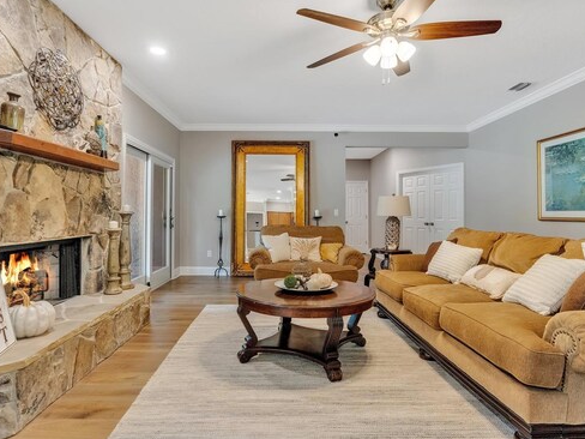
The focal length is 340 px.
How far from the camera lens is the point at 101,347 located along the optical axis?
2420 millimetres

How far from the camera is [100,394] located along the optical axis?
2018 mm

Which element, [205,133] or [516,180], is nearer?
[516,180]

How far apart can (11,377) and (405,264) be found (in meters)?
3.22

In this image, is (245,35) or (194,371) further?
(245,35)

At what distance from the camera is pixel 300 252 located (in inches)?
179

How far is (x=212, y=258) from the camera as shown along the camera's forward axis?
5.98m

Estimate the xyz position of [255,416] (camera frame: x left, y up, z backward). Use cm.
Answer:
(19, -103, -178)

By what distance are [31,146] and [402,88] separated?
148 inches

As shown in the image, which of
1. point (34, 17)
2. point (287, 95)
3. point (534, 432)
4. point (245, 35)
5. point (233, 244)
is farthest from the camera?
point (233, 244)

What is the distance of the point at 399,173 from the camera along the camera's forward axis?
25.2 ft

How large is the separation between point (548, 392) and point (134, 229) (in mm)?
4202

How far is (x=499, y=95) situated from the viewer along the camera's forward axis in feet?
14.8

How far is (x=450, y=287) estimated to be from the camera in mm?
2702

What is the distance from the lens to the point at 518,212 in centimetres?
489

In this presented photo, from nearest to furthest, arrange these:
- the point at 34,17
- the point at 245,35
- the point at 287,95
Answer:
the point at 34,17 < the point at 245,35 < the point at 287,95

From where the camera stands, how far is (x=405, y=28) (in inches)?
93.1

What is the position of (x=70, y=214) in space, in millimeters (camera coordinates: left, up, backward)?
(1755, 42, -2723)

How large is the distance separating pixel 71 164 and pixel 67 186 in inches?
7.0

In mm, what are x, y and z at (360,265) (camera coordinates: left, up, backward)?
(-833, -568, -4212)

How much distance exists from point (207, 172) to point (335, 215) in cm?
232

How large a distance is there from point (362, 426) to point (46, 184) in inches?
102

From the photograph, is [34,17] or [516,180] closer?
[34,17]
